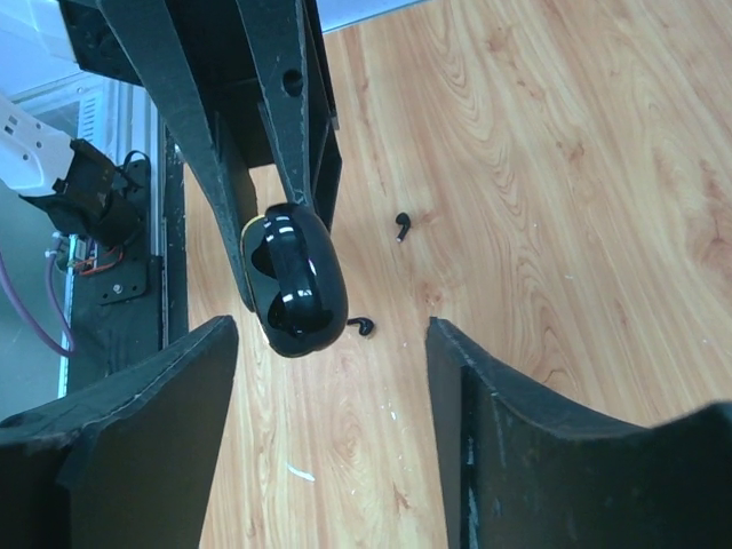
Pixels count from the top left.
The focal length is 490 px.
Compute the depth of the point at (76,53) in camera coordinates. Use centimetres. about 27.4 cm
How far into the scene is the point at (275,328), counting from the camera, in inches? about 6.7 in
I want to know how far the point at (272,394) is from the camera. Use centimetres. about 50.7 cm
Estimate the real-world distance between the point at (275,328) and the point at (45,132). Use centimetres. about 43.7 cm
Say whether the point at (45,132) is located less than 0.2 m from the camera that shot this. no
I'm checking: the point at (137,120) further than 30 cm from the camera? yes
